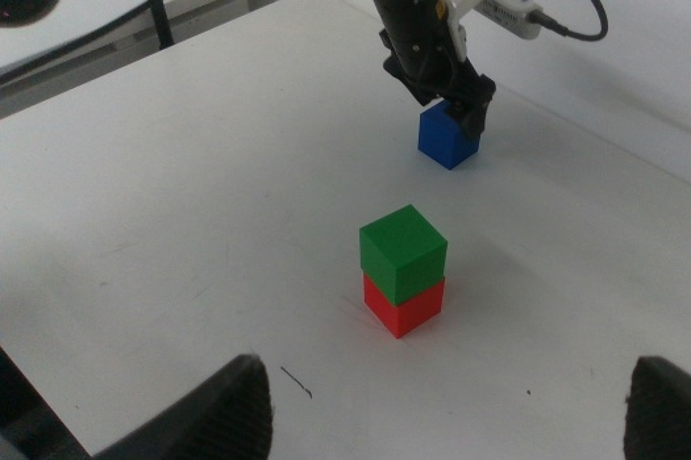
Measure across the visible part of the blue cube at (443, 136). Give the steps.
True size ≈ 6.9 cm
Endpoints: (422, 113), (463, 159)
Size in pixels = √((463 - 422)² + (159 - 113)²) = 62 px
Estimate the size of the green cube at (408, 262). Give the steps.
True size ≈ 6.8 cm
Endpoints: (384, 217), (423, 290)
Size in pixels = √((423 - 384)² + (290 - 217)²) = 83 px
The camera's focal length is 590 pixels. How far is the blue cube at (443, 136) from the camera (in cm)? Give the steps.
Depth = focal length × true size / size in pixels = 590 × 6.9 / 62 = 65.7 cm
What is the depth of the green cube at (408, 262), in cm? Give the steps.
Depth = focal length × true size / size in pixels = 590 × 6.8 / 83 = 48.3 cm
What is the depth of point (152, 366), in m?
0.481
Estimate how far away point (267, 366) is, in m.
0.488
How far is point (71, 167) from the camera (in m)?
0.627
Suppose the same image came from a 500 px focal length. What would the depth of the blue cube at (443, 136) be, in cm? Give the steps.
Depth = focal length × true size / size in pixels = 500 × 6.9 / 62 = 55.6 cm
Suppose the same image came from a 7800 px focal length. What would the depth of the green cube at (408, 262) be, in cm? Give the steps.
Depth = focal length × true size / size in pixels = 7800 × 6.8 / 83 = 639.0 cm
